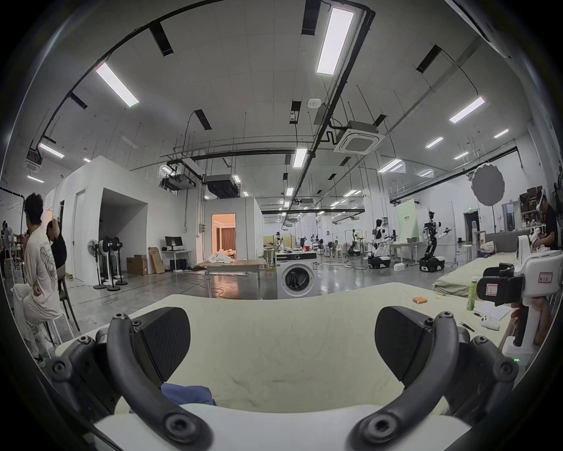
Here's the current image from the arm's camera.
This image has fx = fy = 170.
point (x=206, y=237) z distance from camera ... 711 cm.
proximity winner point (x=319, y=96) vs point (x=245, y=335) ... Point (x=245, y=335).
point (x=244, y=89) camera distance ... 378 cm.
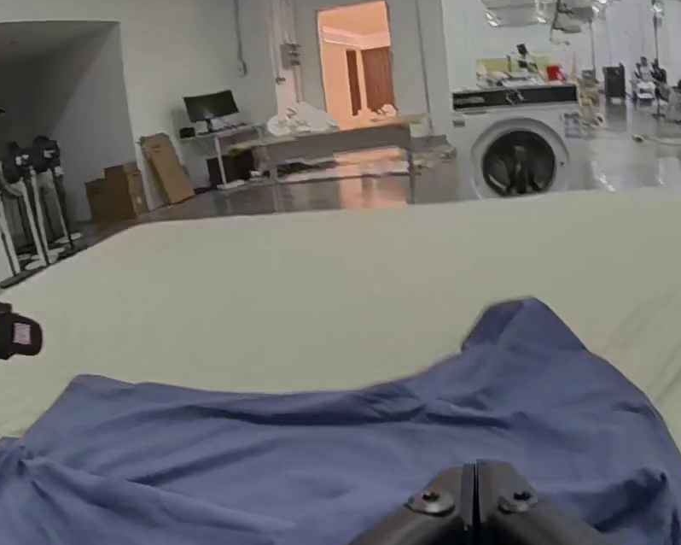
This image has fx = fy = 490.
point (x=573, y=146) z distance from camera ... 197 cm.
proximity winner point (x=555, y=167) vs point (x=171, y=73) ... Point (x=555, y=167).
point (x=224, y=525) camera distance ... 34 cm.
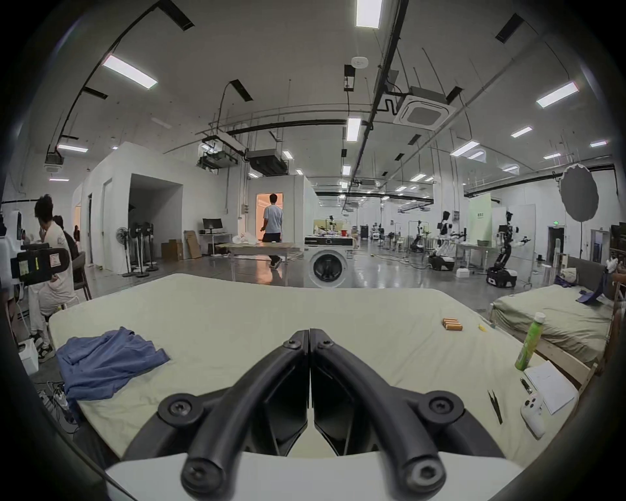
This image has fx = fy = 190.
point (x=259, y=110) z distance from camera ... 535 cm.
proximity winner point (x=278, y=99) vs point (x=227, y=302) ... Point (x=227, y=302).
point (x=350, y=101) camera distance ... 486 cm.
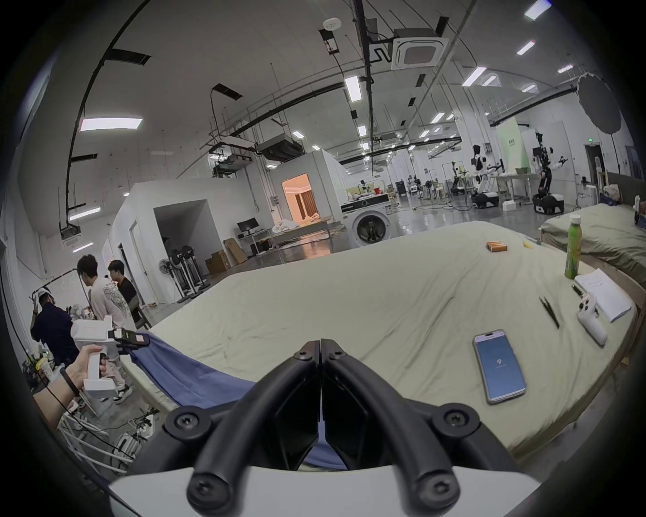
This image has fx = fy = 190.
point (x=310, y=115) z distance from camera ... 707 cm.
proximity winner point (x=431, y=187) vs point (x=355, y=101) ... Point (x=355, y=101).
point (x=347, y=194) camera distance ... 813 cm.
